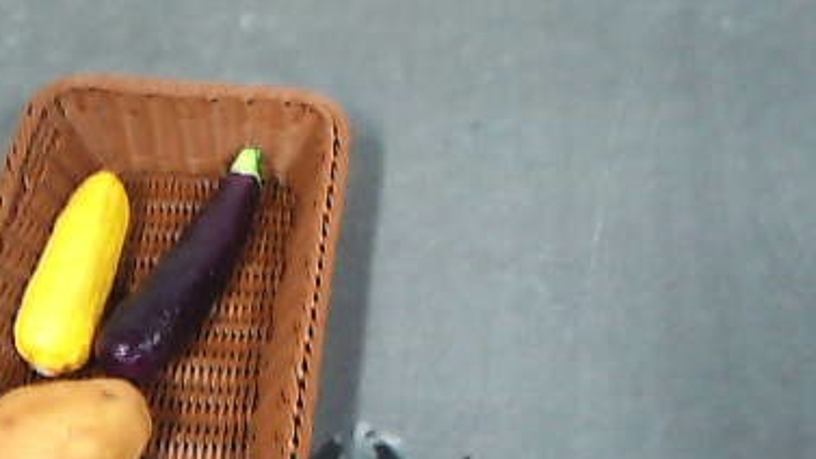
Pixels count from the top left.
I'm about to grab the bumpy yellow corn cob. How wide is it?

42 mm

Work out whether the glossy purple eggplant or the round brown potato is the more distant one.

the glossy purple eggplant

I'm trying to tell which is farther from the camera, the bumpy yellow corn cob or the dark grey table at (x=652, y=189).

the dark grey table

What is the distance between the camera and the wicker basket?

532 mm

